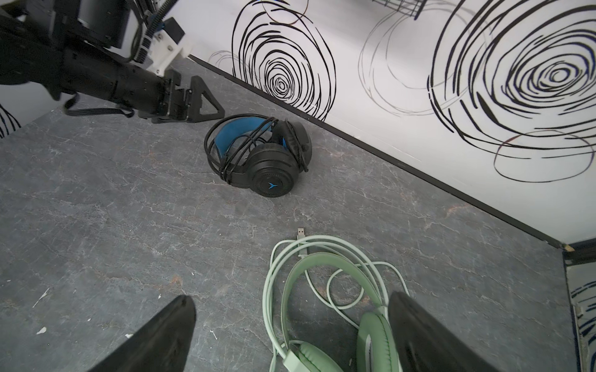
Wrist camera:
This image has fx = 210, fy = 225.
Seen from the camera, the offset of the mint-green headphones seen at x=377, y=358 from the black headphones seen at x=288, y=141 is 0.106 m right, 0.266 m down and 0.134 m back.
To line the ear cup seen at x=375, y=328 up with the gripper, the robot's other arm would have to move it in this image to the left.
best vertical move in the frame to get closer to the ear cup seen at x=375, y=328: down
